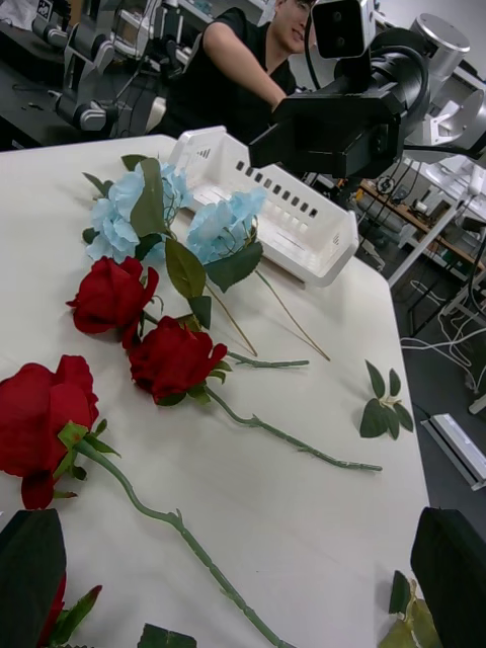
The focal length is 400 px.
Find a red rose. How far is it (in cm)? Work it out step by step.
Position in the image: (108, 296)
Endpoints: (95, 333), (127, 258)
Span in the image = √((127 − 95)² + (333 − 258)²) = 82 px
Physical span ≈ 8.1 cm
Distance = focal length × physical span ÷ span in the image = 400 × 8.1 ÷ 82 = 39.5 cm
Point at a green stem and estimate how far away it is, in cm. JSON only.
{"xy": [253, 421], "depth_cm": 41.5}
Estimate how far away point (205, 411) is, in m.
0.396
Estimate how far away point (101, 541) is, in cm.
26.3
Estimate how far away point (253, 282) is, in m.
0.664
